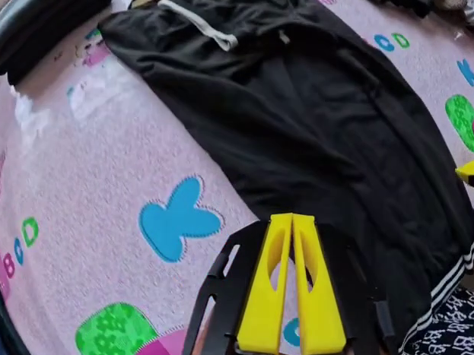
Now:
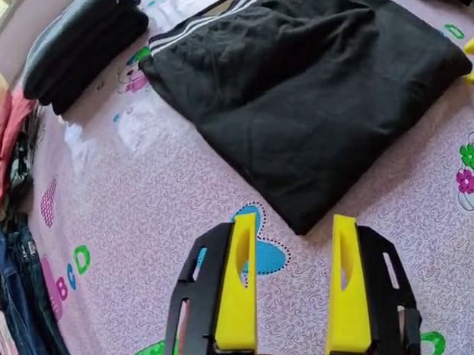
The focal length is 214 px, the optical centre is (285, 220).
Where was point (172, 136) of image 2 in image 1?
[123, 111]
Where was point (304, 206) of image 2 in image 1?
[237, 179]
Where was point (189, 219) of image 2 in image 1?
[135, 188]
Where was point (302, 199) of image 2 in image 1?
[235, 173]
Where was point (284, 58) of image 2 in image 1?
[234, 49]
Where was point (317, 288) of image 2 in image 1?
hidden
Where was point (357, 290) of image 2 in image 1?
moved
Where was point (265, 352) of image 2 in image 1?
hidden
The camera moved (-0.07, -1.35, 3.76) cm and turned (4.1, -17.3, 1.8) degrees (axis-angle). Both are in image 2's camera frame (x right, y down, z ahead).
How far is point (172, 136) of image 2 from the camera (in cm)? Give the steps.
In image 1: (123, 111)
Lens distortion: too large to triangulate
Estimated depth: about 22.0 cm
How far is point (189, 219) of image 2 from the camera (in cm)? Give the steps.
In image 1: (135, 188)
Lens distortion: too large to triangulate
Estimated depth: about 20.8 cm
